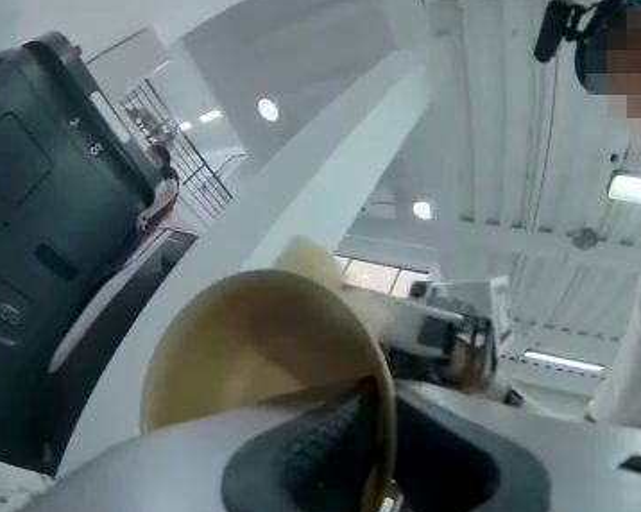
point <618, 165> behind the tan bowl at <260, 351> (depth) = 2.9 ft
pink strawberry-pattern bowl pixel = Not in this picture
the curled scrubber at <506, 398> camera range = Curled scrubber not visible
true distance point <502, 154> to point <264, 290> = 6.6 ft
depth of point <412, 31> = 3.5 ft
